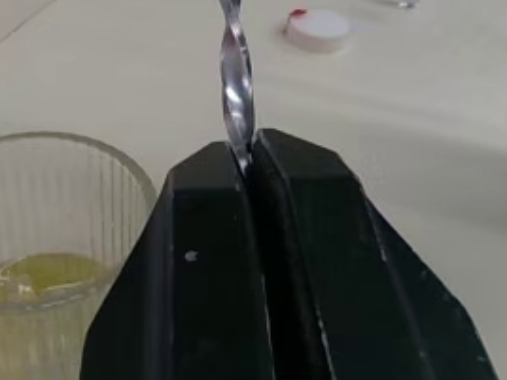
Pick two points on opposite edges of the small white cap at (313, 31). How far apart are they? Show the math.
Real span ~ 3.9 cm
Endpoints: (284, 31), (350, 31)
Span in the image = 350 - 284 = 66 px
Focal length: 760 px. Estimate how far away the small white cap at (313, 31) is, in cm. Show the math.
Depth = focal length * real span / span in the image = 760 * 3.9 / 66 = 44.9 cm
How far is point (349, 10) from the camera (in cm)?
49.7
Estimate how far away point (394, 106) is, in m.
0.403
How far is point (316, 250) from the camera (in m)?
0.068
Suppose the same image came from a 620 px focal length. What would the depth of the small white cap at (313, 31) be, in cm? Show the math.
Depth = focal length * real span / span in the image = 620 * 3.9 / 66 = 36.6 cm
